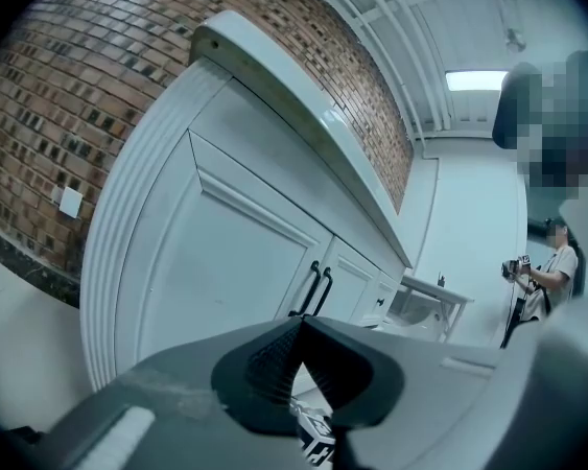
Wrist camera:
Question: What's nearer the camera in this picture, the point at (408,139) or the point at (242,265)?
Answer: The point at (242,265)

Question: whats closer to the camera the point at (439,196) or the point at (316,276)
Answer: The point at (316,276)

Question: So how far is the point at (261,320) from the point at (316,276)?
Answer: 125 millimetres

